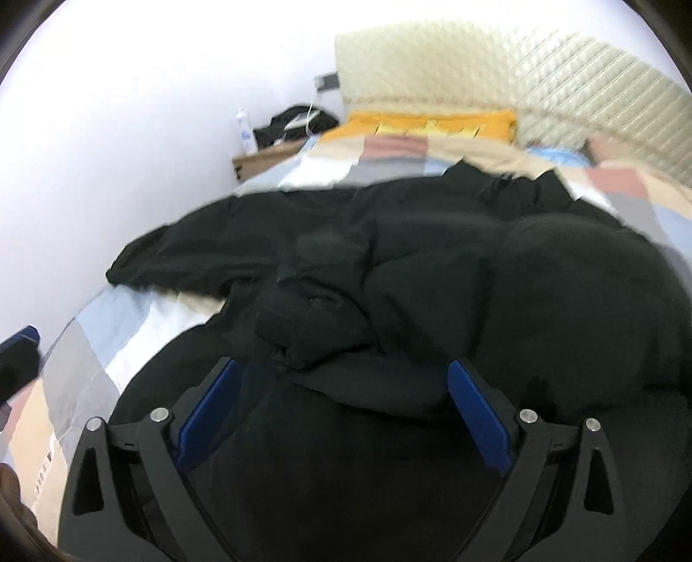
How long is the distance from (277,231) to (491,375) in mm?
289

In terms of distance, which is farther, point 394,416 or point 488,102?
point 488,102

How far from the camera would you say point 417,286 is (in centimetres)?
13.6

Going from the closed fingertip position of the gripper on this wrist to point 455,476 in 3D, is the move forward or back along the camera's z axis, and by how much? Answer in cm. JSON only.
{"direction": "back", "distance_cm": 2.6}

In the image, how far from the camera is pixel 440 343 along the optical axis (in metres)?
0.12

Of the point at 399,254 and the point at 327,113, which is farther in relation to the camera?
the point at 327,113

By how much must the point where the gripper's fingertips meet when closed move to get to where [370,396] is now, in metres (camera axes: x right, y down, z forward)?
(0.014, 0.025, 0.009)

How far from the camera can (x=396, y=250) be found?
0.16 metres

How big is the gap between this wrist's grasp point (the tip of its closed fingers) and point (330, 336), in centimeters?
2.9

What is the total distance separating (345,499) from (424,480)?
0.04m

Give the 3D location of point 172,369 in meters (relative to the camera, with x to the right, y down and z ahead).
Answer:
(-0.144, 0.071, 0.183)

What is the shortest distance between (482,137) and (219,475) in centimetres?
75.8

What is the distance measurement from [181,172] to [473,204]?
112.2cm

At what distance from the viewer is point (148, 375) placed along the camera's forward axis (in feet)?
0.58

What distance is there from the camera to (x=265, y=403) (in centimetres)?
16.4

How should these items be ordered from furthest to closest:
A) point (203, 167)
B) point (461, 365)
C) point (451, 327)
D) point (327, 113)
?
point (327, 113), point (203, 167), point (451, 327), point (461, 365)

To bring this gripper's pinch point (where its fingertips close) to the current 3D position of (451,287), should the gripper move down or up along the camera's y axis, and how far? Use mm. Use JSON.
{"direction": "up", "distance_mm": 36}

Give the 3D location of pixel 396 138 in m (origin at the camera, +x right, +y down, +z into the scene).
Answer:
(0.142, -0.386, 0.615)

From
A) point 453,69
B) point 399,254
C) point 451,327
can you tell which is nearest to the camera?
point 451,327

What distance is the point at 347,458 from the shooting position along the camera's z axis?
0.12m

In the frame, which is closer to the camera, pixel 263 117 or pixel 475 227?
pixel 475 227

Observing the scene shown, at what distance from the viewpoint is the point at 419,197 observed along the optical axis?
33.6cm

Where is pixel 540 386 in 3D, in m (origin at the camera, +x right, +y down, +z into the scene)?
(0.092, 0.047, 0.092)

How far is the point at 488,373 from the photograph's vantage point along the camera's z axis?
106mm

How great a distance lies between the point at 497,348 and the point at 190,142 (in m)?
1.26

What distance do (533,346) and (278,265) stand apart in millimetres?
250

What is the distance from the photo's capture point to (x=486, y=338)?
110 millimetres
